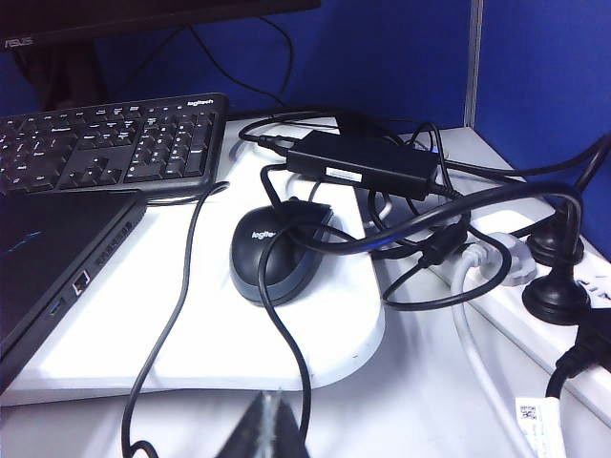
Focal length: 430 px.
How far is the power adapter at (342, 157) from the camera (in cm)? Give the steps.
Real size: about 13.6 cm
Edge pixels: (287, 146), (435, 176)
Apparent size = sqrt((435 - 287)^2 + (176 - 146)^2) = 151 px
Depth = focal length * real size / apparent size = 430 * 13.6 / 151 = 38.7 cm
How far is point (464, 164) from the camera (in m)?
0.50
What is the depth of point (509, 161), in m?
0.53
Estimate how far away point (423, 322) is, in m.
0.30
